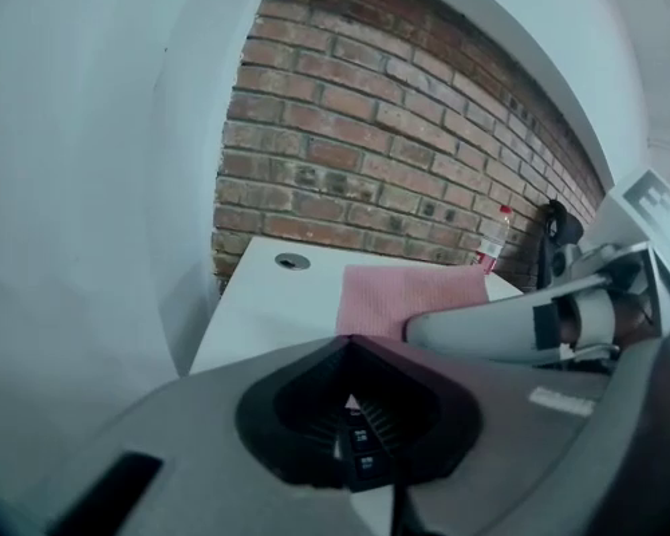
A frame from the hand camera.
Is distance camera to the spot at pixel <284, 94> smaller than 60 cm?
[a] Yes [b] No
a
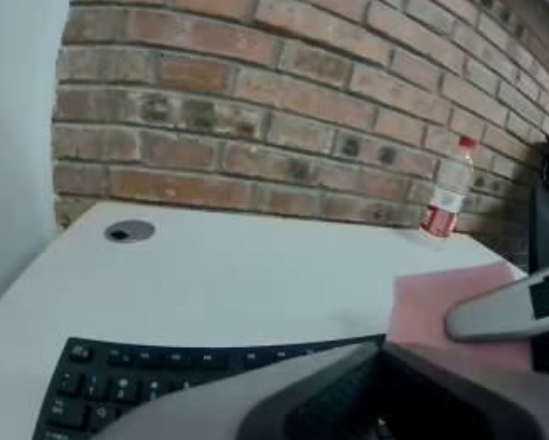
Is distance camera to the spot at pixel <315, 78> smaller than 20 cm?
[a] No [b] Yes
a
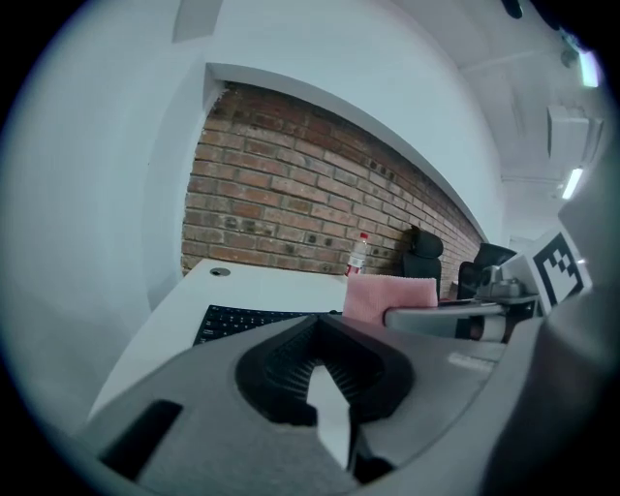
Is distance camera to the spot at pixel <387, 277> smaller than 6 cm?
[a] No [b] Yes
a
